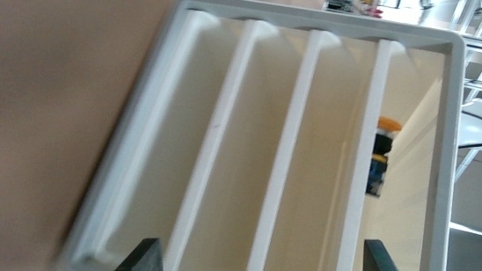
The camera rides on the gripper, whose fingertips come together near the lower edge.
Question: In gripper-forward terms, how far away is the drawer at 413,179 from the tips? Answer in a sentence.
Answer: The along-axis distance from the fingertips to the drawer at 413,179 works out to 8.1 inches.

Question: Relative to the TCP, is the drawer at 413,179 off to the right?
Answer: yep

